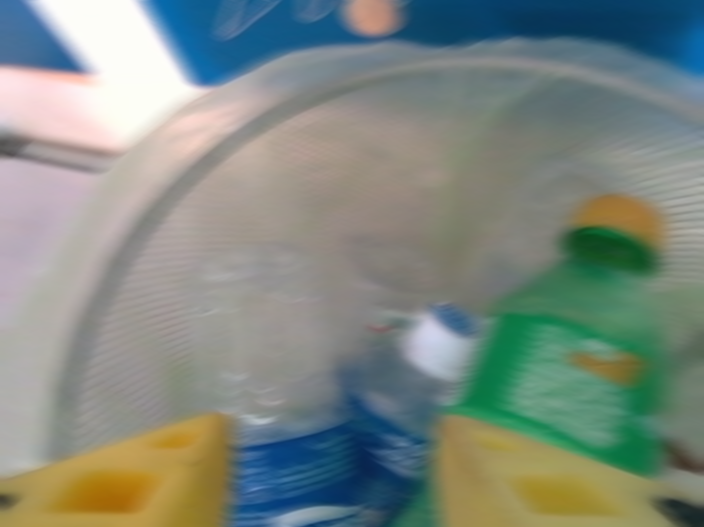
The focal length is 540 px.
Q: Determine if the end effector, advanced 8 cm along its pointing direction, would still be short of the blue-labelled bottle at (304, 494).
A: No.
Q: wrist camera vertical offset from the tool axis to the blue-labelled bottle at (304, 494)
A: That's 8.9 cm down, gripper frame.
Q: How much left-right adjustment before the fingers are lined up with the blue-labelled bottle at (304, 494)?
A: Close to 1.0 cm left.
